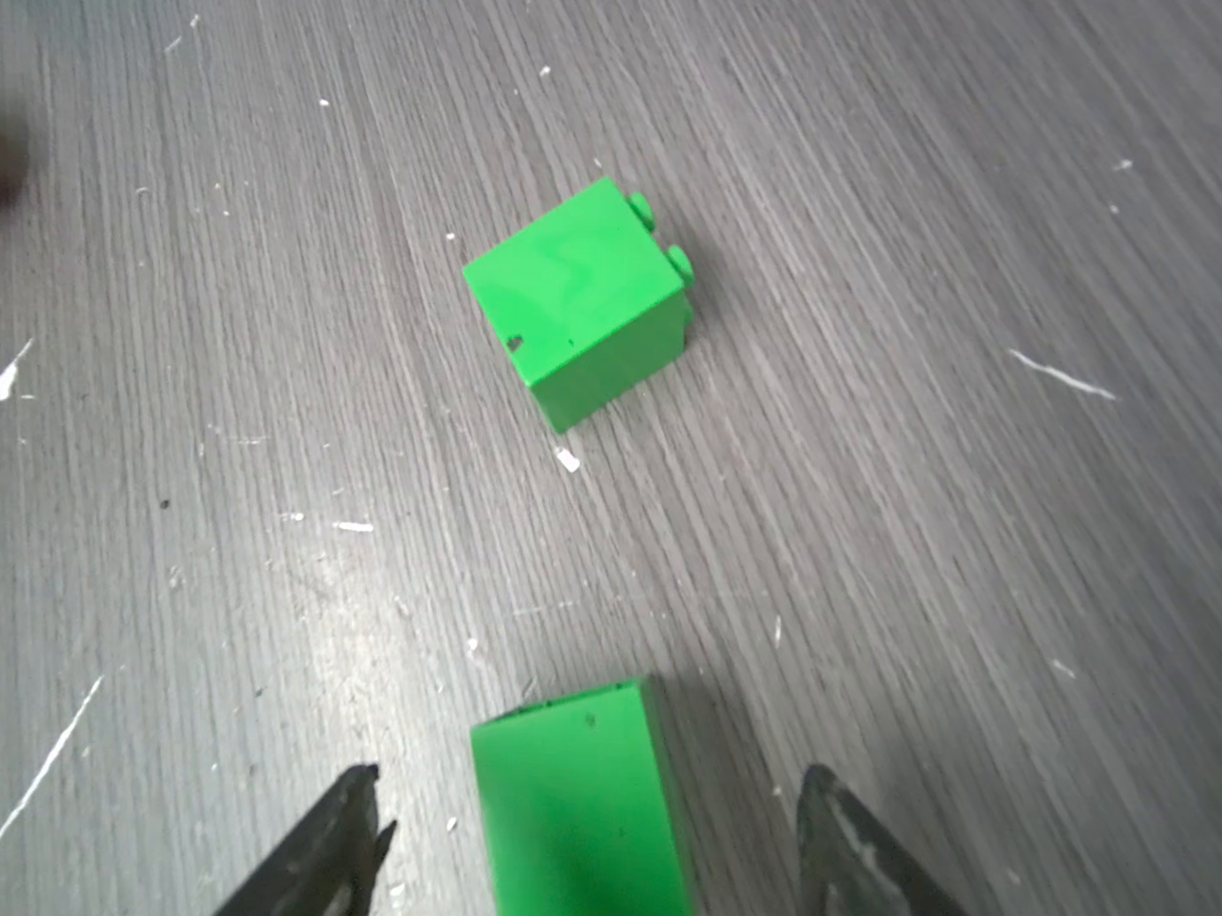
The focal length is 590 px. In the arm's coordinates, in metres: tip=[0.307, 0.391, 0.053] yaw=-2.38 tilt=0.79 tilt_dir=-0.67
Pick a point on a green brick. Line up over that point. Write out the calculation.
Green brick: at (584, 835)
Going straight down, the gripper lands at: (604, 787)
Error right in the image: about -0.003 m
Error up in the image: about -0.008 m
Image right, in the arm's axes = (cos(yaw), sin(yaw)) = (cos(-2.38), sin(-2.38)) = (-0.724, -0.690)
Image up, in the arm's axes = (-sin(yaw), cos(yaw)) = (0.690, -0.724)
Move = error right * image right + error up * image up = -0.003 * (-0.724, -0.690) + (-0.008) * (0.690, -0.724) = (-0.003, 0.008) m
Goal = tip + move = (0.307, 0.391) + (-0.003, 0.008) = (0.304, 0.399) m
Length of the move = sqrt((-0.003)^2 + 0.008^2) = 0.009 m
Lined up before the move (within 0.02 m)? 0.009 < 0.02, so yes
